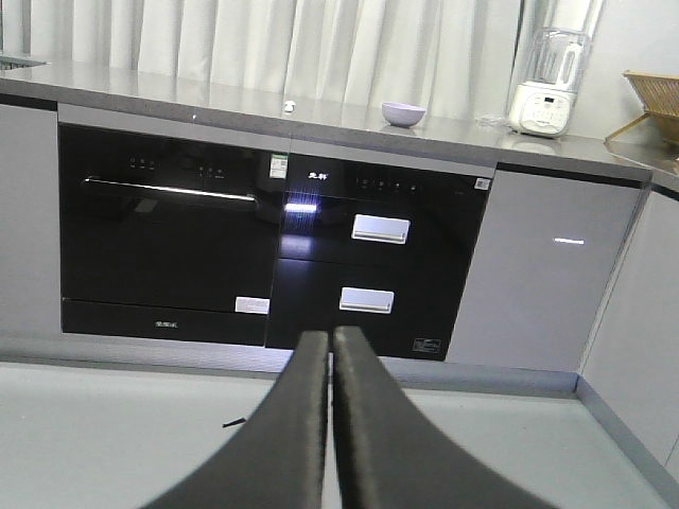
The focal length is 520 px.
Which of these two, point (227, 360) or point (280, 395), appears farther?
point (227, 360)

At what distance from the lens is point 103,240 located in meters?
1.452

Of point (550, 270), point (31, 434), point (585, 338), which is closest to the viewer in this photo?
point (31, 434)

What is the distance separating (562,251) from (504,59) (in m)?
0.819

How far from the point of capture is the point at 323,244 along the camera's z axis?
5.022 feet

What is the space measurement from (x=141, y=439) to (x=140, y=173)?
0.681 metres

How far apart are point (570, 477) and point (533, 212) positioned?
73.3cm

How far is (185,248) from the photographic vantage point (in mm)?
1488

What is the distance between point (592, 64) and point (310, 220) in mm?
1330

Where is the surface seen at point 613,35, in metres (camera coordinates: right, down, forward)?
(1.072, -0.741, 1.997)

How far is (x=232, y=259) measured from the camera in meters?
1.517

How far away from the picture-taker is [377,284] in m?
1.596

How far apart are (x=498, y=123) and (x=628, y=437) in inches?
45.69

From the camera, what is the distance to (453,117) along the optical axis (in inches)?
81.01

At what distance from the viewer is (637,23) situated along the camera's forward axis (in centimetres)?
198.8

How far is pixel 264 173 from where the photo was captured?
56.60 inches

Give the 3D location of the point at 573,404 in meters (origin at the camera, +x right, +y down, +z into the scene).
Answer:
(0.819, 0.572, 1.779)

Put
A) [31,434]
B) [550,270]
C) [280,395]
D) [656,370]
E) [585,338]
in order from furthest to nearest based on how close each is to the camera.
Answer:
[585,338] → [550,270] → [656,370] → [31,434] → [280,395]

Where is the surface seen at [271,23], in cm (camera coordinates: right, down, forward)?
(-19.8, -73.6, 186.8)

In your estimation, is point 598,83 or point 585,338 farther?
point 598,83

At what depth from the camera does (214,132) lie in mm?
1382

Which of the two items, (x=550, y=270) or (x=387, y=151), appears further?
(x=550, y=270)

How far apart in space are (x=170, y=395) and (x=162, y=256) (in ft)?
1.317
